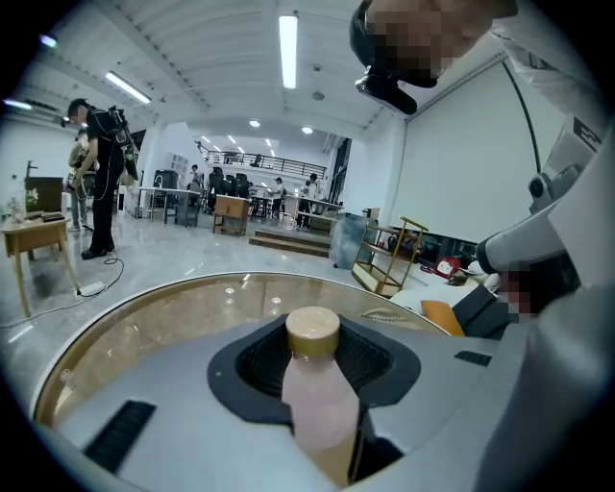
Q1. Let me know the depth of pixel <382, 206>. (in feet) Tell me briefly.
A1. Pixel <382, 206> has a depth from the camera of 6.3 feet.

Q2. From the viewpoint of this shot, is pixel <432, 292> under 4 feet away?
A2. Yep.

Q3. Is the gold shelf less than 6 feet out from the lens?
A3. Yep.

